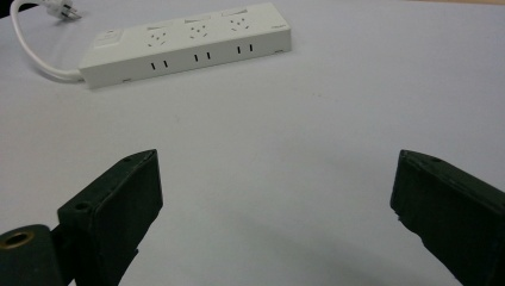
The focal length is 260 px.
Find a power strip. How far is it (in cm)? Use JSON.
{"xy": [142, 51], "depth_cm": 25.4}
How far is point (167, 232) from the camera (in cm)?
14.2
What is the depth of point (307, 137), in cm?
18.1
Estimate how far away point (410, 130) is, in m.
0.175
